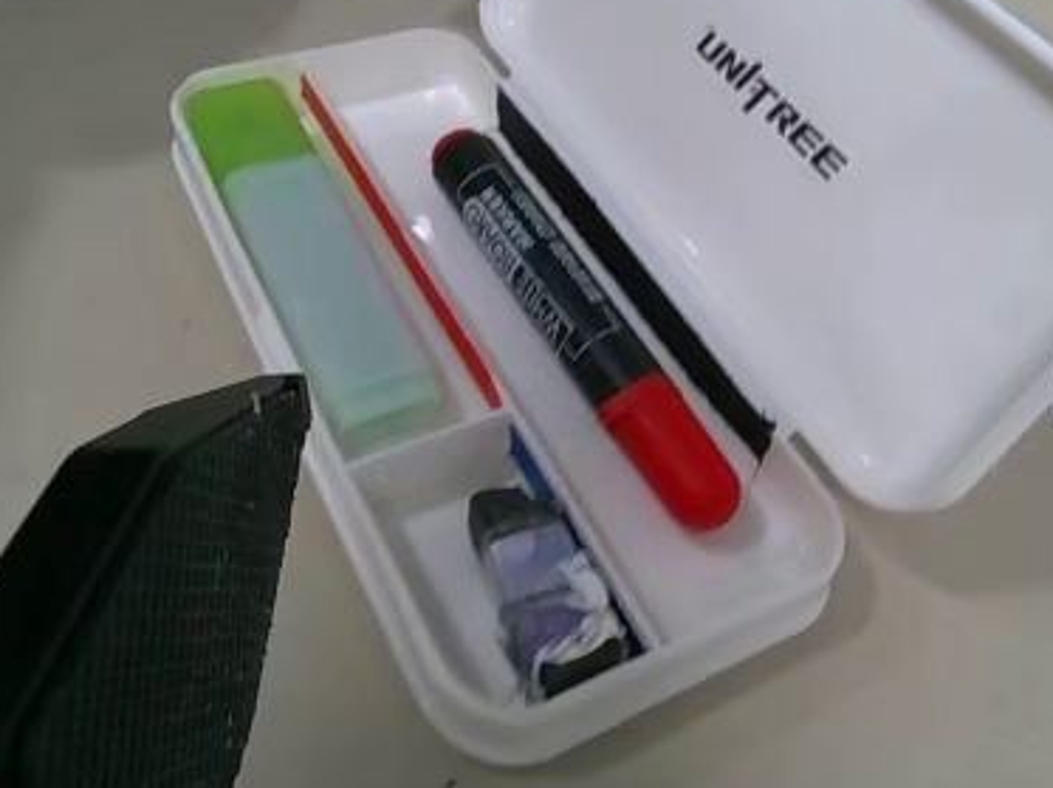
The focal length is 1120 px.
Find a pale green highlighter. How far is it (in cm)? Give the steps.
Pixel: (362, 354)
Opposite edges: (263, 283), (363, 236)
Span in the image = sqrt((363 - 263)^2 + (283 - 236)^2) = 110 px
Real span: about 2.7 cm
Distance = focal length * real span / span in the image = 1120 * 2.7 / 110 = 27.5 cm
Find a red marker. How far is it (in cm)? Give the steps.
Pixel: (645, 410)
Opposite edges: (556, 352), (615, 308)
Span in the image = sqrt((615 - 556)^2 + (352 - 308)^2) = 74 px
Real span: about 1.7 cm
Distance = focal length * real span / span in the image = 1120 * 1.7 / 74 = 25.7 cm
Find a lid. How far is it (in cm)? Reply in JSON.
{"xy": [887, 199], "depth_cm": 24.3}
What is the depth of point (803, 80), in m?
0.260
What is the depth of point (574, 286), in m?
0.266
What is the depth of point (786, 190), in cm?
26.4
